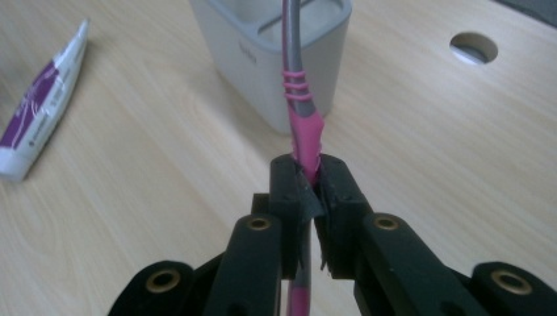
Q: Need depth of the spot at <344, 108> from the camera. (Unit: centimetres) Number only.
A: 29.6
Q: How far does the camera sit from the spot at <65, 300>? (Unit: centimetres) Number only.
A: 23.4
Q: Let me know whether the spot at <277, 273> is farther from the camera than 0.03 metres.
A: yes
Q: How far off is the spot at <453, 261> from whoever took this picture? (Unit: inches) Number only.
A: 8.8
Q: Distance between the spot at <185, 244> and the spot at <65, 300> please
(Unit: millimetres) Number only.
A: 106
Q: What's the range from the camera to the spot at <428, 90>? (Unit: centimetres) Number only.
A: 29.9
